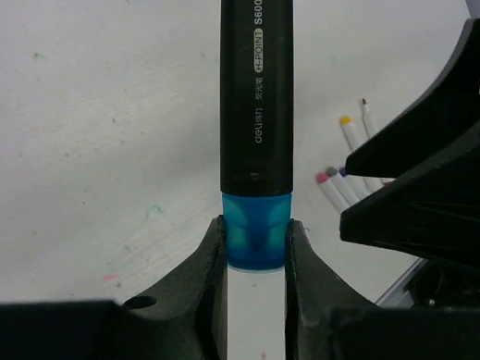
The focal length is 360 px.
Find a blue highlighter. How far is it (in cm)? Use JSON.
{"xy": [257, 7], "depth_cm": 11.7}
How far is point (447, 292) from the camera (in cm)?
46.8
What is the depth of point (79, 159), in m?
0.281
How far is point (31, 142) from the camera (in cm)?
26.5
